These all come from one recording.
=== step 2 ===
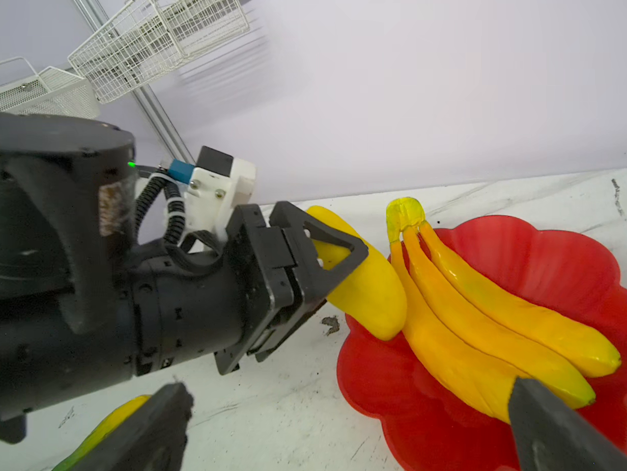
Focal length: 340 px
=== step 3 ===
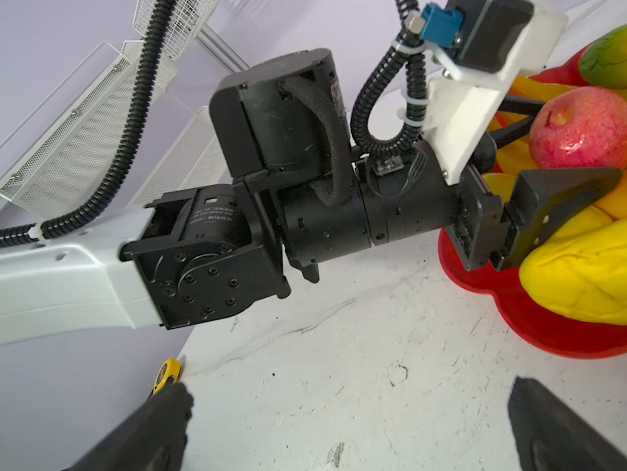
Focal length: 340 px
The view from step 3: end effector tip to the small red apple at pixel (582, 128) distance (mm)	211
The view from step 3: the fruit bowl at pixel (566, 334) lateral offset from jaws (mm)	right 128
